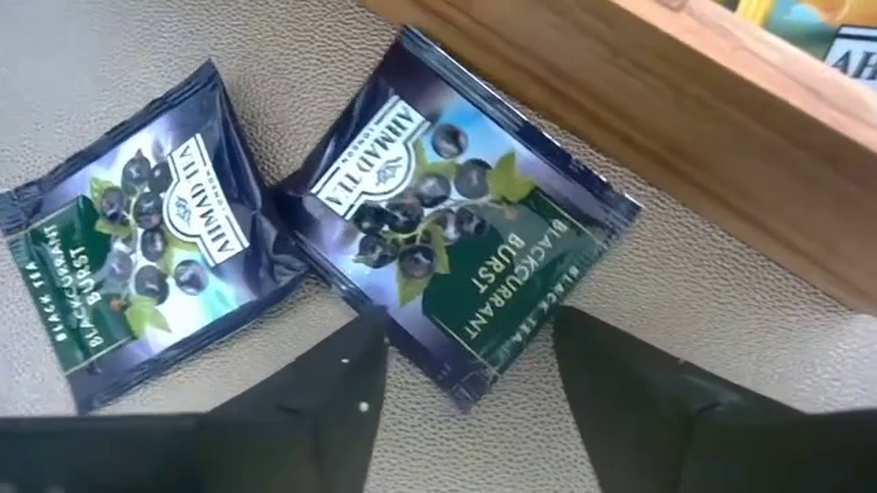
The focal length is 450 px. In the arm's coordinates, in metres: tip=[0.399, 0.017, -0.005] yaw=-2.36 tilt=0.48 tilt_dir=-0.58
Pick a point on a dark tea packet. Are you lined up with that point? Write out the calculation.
Dark tea packet: at (459, 259)
Going straight down, the gripper lands at: (478, 324)
Offset right in the image ≈ -0.005 m
Offset up in the image ≈ 0.016 m
Image right, in the arm's axes = (cos(yaw), sin(yaw)) = (cos(-2.36), sin(-2.36)) = (-0.710, -0.704)
Image up, in the arm's axes = (-sin(yaw), cos(yaw)) = (0.704, -0.710)
Move = offset right × image right + offset up × image up = -0.005 × (-0.710, -0.704) + 0.016 × (0.704, -0.710) = (0.015, -0.008) m
Target = tip + move = (0.399, 0.017) + (0.015, -0.008) = (0.414, 0.009) m
Distance to move = √(0.015² + (-0.008)²) = 0.017 m
Lined up (within 0.02 m)? 0.017 < 0.02, so yes
